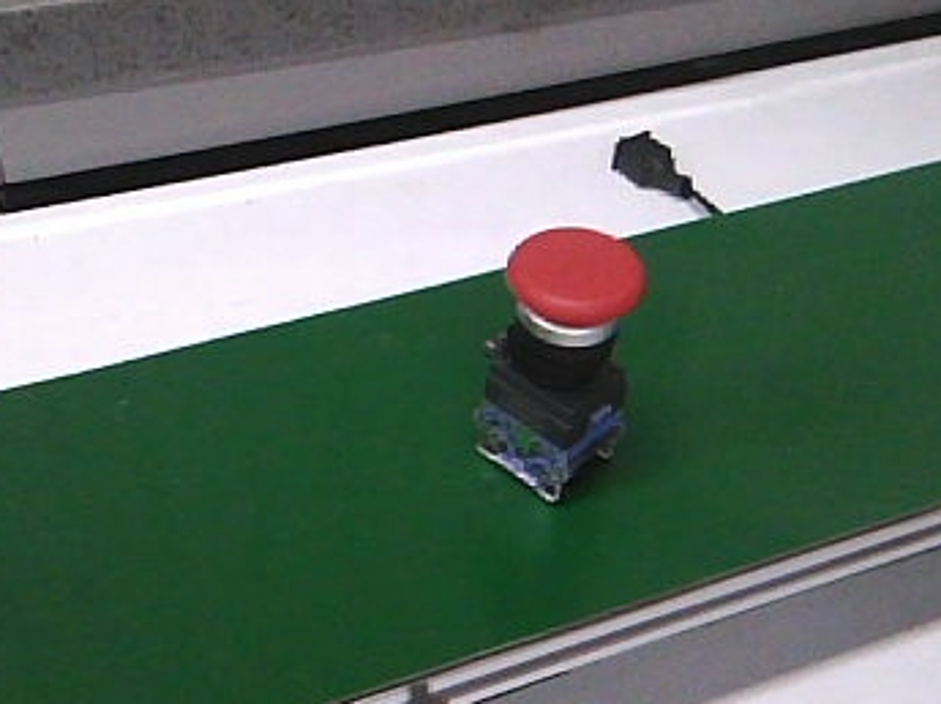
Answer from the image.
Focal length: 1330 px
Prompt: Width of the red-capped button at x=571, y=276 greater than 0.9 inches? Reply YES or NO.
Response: YES

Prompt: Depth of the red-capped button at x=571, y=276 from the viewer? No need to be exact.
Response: 14 inches

